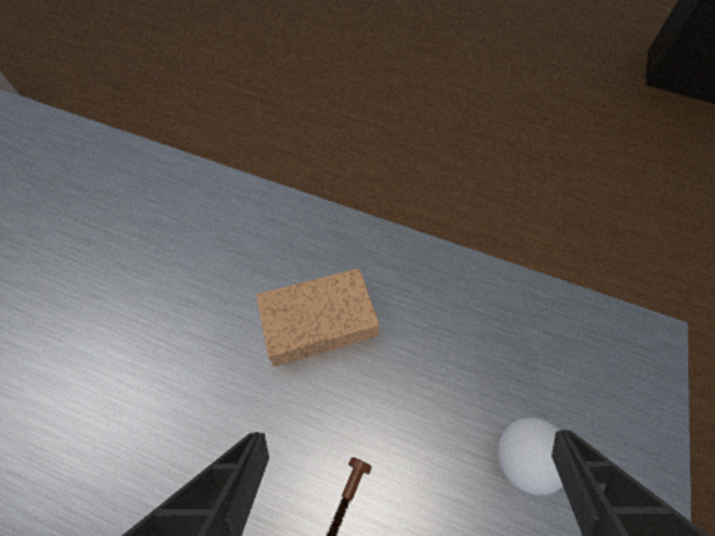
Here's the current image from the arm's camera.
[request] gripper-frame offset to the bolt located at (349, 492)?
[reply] left 5.1 centimetres, down 24.0 centimetres, forward 16.6 centimetres
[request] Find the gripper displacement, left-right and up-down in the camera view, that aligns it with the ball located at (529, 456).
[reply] right 10.9 centimetres, down 19.8 centimetres
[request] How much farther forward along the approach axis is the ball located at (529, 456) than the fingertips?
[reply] about 17.0 centimetres
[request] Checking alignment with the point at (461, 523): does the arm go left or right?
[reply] right
